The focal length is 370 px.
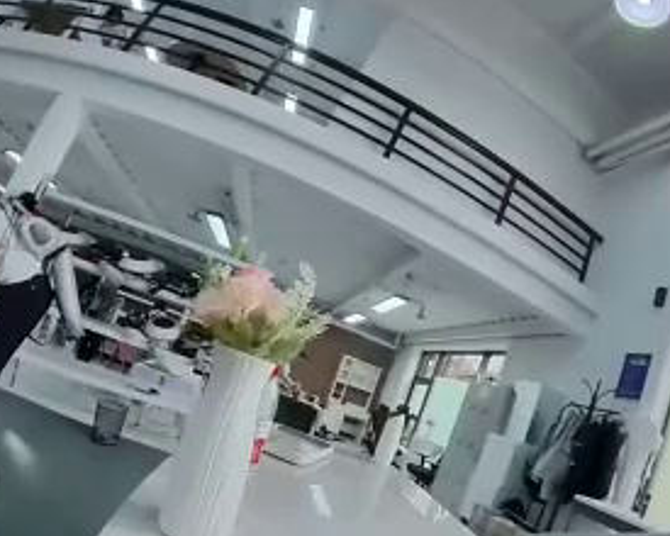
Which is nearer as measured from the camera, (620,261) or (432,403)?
(620,261)

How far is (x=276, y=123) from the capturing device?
318.0cm

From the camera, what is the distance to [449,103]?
400.8 centimetres

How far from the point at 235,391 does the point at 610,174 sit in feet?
18.52

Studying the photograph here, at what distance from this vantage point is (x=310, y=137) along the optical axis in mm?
3208

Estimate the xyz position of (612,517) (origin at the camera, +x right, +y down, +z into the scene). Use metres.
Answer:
(1.707, 1.447, 1.481)

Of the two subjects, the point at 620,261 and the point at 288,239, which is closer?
the point at 620,261

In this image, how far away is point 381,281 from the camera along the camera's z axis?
5.14m

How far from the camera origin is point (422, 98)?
155.38 inches

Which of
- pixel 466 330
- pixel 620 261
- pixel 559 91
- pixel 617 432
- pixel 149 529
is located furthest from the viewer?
pixel 466 330

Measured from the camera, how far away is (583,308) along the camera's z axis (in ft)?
11.42

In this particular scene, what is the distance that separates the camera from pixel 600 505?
1.72 meters

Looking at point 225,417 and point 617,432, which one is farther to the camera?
point 617,432

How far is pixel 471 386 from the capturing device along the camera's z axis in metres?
4.38

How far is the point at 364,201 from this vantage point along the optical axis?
10.716 ft

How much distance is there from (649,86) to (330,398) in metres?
7.08

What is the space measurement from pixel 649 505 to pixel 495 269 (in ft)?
8.65

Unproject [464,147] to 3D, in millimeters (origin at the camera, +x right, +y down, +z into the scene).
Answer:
(1289, -1320, 3859)

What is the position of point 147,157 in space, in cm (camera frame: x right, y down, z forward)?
(-202.2, -127.0, 411.5)

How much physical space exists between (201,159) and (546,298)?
3.77m

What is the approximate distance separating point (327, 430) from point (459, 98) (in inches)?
229.05

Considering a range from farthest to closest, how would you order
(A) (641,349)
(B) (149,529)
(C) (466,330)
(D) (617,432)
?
1. (C) (466,330)
2. (A) (641,349)
3. (D) (617,432)
4. (B) (149,529)

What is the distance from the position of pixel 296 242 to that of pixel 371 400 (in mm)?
3388
